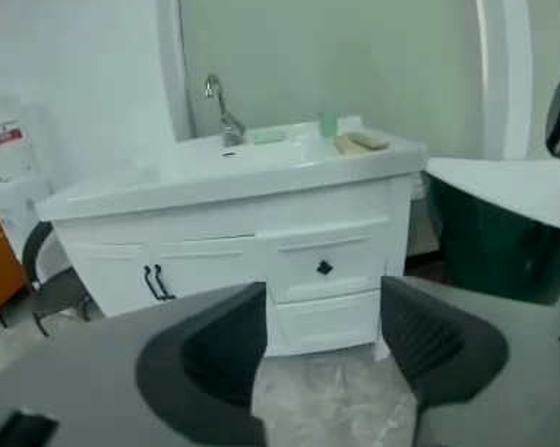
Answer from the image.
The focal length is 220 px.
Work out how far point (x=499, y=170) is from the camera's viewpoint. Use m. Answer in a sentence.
The distance between the lens and point (x=499, y=170) is 0.677 m.
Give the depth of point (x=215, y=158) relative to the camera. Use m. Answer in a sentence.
Point (x=215, y=158) sits 0.764 m from the camera.
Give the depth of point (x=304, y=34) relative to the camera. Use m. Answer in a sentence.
The estimated depth of point (x=304, y=34) from the camera is 0.737 m.
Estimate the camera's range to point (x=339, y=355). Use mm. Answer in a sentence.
From where the picture was taken, point (x=339, y=355) is about 849 mm away.
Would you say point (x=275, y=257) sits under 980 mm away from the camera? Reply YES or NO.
YES.
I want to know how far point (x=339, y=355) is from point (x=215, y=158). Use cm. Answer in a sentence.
The straight-line distance between point (x=339, y=355) and point (x=215, y=158) is 89.9 cm.
